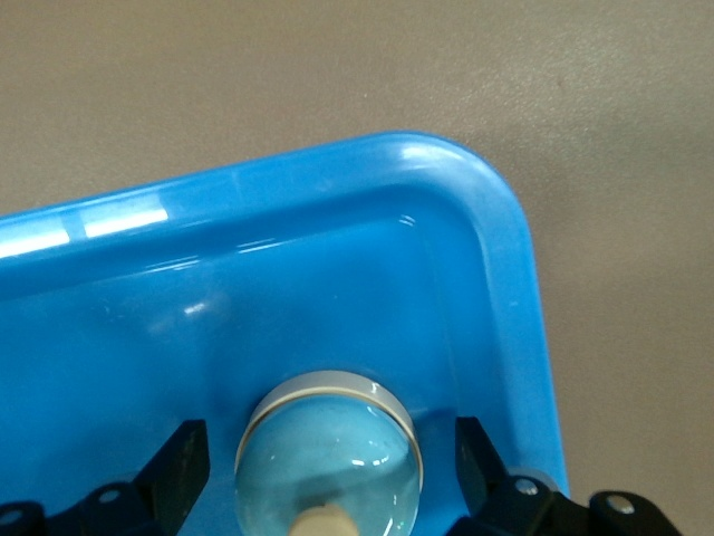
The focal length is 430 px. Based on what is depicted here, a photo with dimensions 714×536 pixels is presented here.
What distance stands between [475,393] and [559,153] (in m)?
0.08

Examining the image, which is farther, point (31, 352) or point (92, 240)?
point (31, 352)

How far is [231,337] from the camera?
0.15 metres

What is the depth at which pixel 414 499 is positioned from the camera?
0.432 ft

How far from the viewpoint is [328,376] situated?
0.15 m

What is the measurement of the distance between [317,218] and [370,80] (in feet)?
0.16

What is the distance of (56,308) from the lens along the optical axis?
5.77 inches

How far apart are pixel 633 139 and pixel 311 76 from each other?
108 millimetres

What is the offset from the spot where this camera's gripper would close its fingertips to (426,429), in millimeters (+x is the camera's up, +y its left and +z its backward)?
(2, -35, 9)

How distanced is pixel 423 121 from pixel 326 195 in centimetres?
5.1

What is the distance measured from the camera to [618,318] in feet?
0.50

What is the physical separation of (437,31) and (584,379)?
13.0 centimetres

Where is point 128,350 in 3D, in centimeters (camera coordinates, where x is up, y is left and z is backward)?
(-2.8, 8.1, -15.0)

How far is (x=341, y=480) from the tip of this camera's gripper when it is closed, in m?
0.04

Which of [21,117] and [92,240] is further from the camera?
[21,117]

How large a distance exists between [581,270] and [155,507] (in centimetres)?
14.9

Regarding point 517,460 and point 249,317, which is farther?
point 249,317

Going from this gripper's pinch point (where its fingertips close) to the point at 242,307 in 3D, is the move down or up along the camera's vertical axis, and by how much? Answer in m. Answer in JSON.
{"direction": "up", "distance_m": 0.047}

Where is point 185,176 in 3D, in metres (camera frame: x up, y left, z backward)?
(0.024, 0.044, -0.109)

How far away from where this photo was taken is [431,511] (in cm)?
16.1

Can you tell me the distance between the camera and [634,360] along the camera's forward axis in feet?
0.50

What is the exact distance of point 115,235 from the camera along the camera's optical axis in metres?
0.11

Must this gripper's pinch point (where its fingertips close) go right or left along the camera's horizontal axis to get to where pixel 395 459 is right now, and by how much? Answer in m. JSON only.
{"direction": "right", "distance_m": 0.022}

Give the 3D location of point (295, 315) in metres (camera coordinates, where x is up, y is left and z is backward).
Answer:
(-0.016, 0.022, -0.149)

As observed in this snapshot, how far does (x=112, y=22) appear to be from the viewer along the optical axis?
0.14 m
